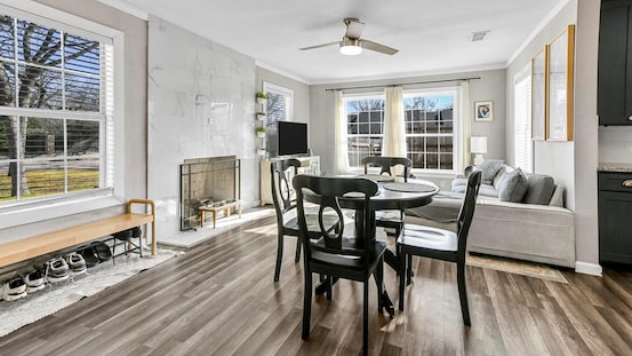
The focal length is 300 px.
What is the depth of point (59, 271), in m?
2.488
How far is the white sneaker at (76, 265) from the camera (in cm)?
263.5
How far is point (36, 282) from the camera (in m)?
2.355
